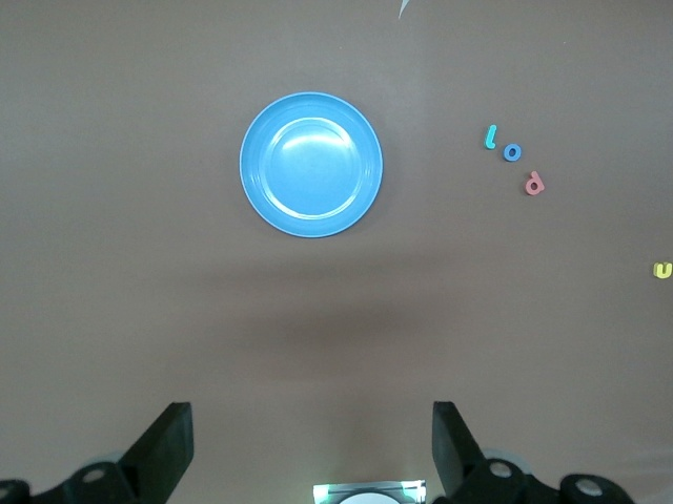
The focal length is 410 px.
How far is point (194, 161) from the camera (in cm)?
58.3
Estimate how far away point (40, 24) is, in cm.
54.1
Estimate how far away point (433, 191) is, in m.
0.601
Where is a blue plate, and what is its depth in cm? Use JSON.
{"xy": [311, 160], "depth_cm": 58.2}
